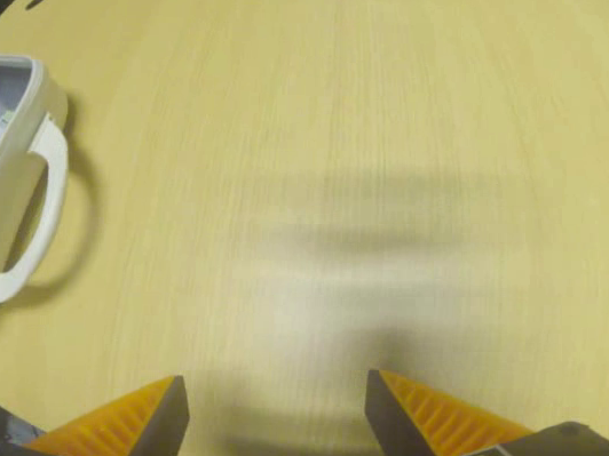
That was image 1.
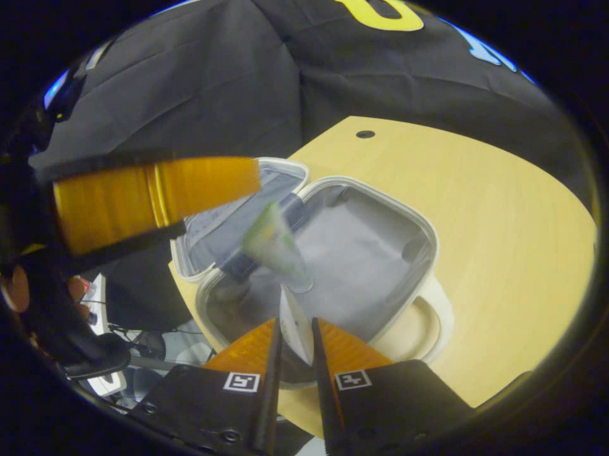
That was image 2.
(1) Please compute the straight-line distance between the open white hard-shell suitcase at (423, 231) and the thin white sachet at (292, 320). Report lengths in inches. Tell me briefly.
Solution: Approximately 7 inches.
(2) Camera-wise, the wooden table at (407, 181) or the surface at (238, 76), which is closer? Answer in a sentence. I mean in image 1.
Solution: The wooden table at (407, 181) is closer.
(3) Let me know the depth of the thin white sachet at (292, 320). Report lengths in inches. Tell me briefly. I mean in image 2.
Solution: About 5 inches.
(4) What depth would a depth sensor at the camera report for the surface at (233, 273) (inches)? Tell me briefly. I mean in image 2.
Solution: Maybe 10 inches.
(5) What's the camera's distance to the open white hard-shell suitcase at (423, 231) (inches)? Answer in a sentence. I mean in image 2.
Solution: It's about 8 inches away.
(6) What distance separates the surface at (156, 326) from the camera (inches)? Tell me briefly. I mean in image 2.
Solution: Maybe 37 inches.
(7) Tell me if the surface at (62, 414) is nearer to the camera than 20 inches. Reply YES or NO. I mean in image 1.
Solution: YES
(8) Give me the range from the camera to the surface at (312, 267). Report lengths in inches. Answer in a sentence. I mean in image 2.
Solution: It's about 11 inches away.
